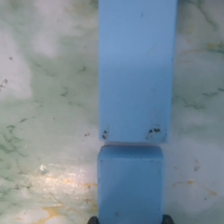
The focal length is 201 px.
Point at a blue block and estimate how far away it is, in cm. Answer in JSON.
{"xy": [130, 184], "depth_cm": 8.1}
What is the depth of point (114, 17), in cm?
7.4
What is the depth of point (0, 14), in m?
0.09
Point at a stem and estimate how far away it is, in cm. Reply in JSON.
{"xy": [135, 53], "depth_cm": 7.5}
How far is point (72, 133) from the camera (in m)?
0.10
